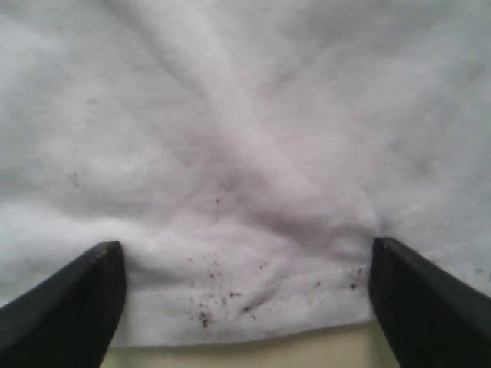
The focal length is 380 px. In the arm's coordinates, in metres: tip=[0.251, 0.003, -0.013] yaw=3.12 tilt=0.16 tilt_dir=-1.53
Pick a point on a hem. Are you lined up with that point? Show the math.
Hem: at (253, 307)
Where the gripper would land: (249, 267)
Offset right in the image: about 0.001 m
Offset up in the image: about -0.013 m
Image right, in the arm's axes = (cos(yaw), sin(yaw)) = (cos(3.12), sin(3.12)) = (-1.000, 0.022)
Image up, in the arm's axes = (-sin(yaw), cos(yaw)) = (-0.022, -1.000)
Move = offset right * image right + offset up * image up = 0.001 * (-1.000, 0.022) + (-0.013) * (-0.022, -1.000) = (-0.001, 0.013) m
Goal = tip + move = (0.251, 0.003) + (-0.001, 0.013) = (0.250, 0.016) m
Length of the move = sqrt((-0.001)^2 + 0.013^2) = 0.013 m
Lined up (within 0.02 m)? 0.013 < 0.02, so yes
